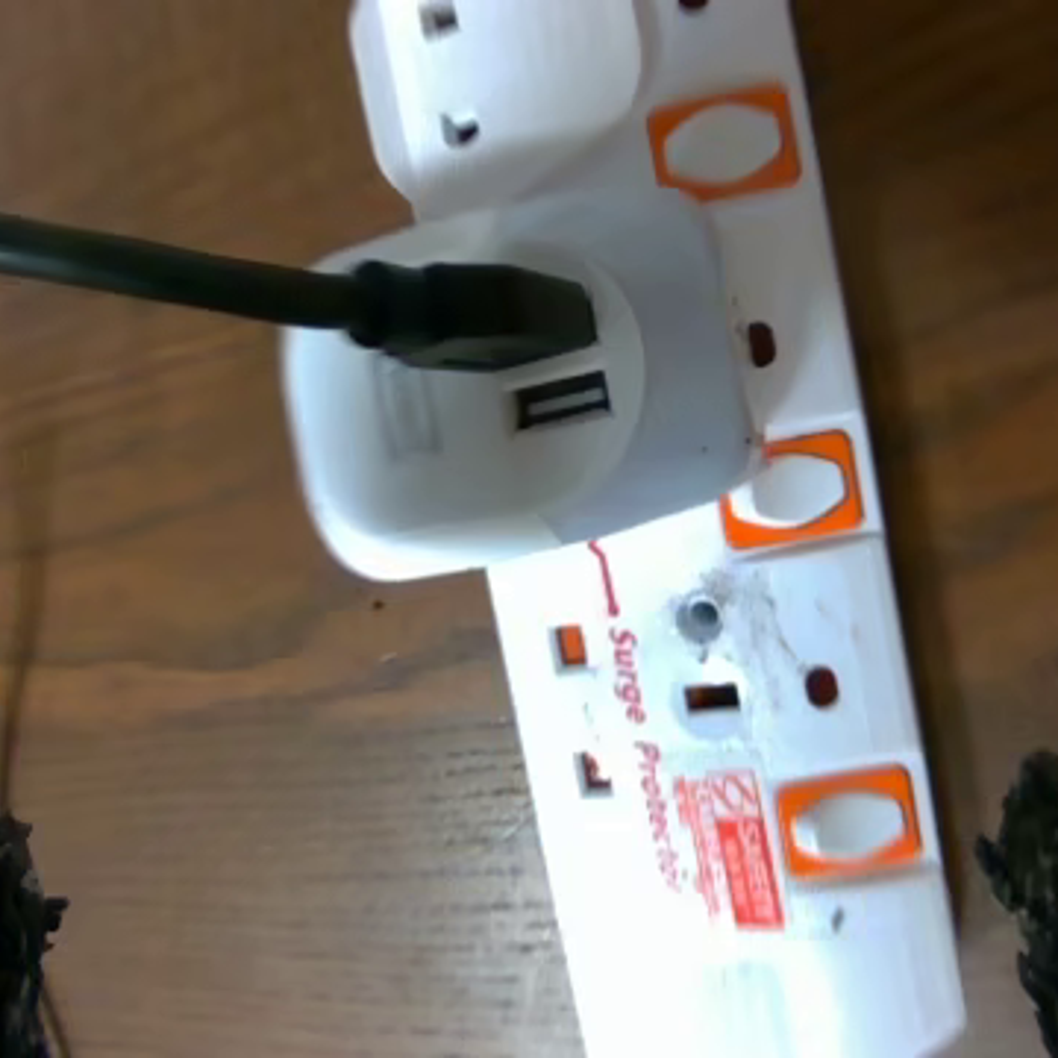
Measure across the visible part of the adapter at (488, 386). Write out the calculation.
Physical size ≈ 6.6 cm
Edge pixels: (293, 432), (734, 330)
Size in the image = √((734 - 293)² + (432 - 330)²) = 453 px
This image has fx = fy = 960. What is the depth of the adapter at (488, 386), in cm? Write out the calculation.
Depth = focal length · physical size / size in the image = 960 · 6.6 / 453 = 14.0 cm
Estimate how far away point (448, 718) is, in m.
0.204
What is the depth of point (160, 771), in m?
0.237
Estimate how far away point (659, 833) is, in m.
0.162
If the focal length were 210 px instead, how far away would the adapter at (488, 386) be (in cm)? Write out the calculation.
Depth = focal length · physical size / size in the image = 210 · 6.6 / 453 = 3.1 cm
